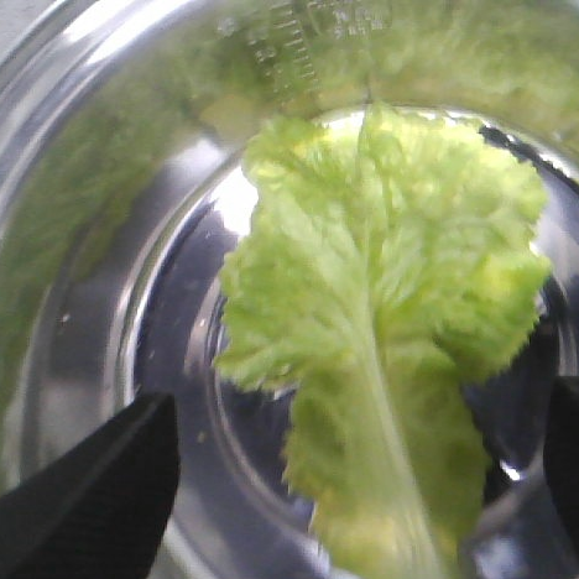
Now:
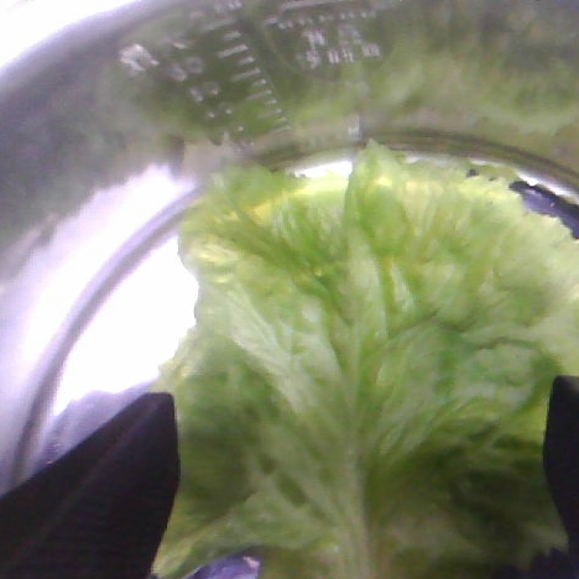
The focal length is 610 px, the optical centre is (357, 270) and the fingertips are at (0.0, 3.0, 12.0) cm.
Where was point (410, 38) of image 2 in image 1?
[405, 19]
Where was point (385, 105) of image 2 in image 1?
[386, 73]
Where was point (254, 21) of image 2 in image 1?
[302, 3]
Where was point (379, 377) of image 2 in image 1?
[382, 251]
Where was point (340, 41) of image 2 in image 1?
[357, 18]
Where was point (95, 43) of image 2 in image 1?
[202, 14]
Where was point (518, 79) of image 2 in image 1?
[488, 56]
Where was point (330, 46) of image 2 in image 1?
[350, 22]
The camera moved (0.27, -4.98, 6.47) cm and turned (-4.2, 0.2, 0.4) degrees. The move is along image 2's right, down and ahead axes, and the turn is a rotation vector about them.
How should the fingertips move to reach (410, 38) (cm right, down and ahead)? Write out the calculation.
In image 1: (405, 19)
Lens distortion: small
Without the rotation = (405, 19) rotated by (4.2, -0.2, -0.4) degrees = (402, -35)
Disparity in y = -35 - 38 = -73 px
Pixels from centre = -35 - 270 = -305 px
Depth = (focal length * move down - pixels from centre * move ahead) / disparity = (610 * (-4.98) - (-305) * 6.47) / (-73) = (-3037.8 - (-1973.35)) / (-73) = -1064.45 / (-73) = 14.6 cm
Right of the camera = (x - centre x) * depth / focal length = (410 - 357) * 14.6 / 610 = 1.3 cm
Down from the camera = (y - centre y) * depth / focal length = (38 - 270) * 14.6 / 610 = -5.6 cm
Offset = (right, down, depth) - fingertips = (1.3, -5.6, 14.6) - (0.0, 3.0, 12.0) = (1.3, -8.6, 2.6) cm
If I closed now, would that point be between the fingertips? no
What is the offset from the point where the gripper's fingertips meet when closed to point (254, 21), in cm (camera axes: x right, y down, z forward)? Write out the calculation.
In image 1: (302, 3)
Lens distortion: small
Without the rotation = (302, 3) rotated by (4.2, -0.2, -0.4) degrees = (296, -52)
Disparity in y = -52 - 21 = -73 px
Pixels from centre = -52 - 270 = -322 px
Depth = (focal length * move down - pixels from centre * move ahead) / disparity = (610 * (-4.98) - (-322) * 6.47) / (-73) = (-3037.8 - (-2083.34)) / (-73) = -954.46 / (-73) = 13.1 cm
Right of the camera = (x - centre x) * depth / focal length = (254 - 357) * 13.1 / 610 = -2.2 cm
Down from the camera = (y - centre y) * depth / focal length = (21 - 270) * 13.1 / 610 = -5.3 cm
Offset = (right, down, depth) - fingertips = (-2.2, -5.3, 13.1) - (0.0, 3.0, 12.0) = (-2.2, -8.3, 1.1) cm
If I closed now, would that point be between the fingertips? no
